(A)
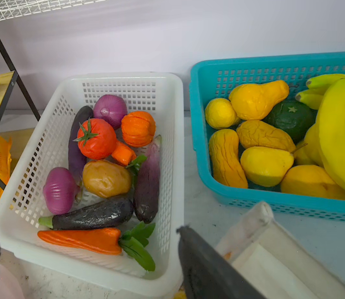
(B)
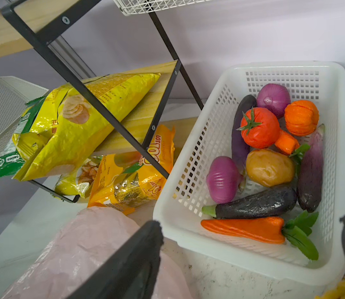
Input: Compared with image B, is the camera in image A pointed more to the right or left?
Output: right
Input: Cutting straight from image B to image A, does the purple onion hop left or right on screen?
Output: left
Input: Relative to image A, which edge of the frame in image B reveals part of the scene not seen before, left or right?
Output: left
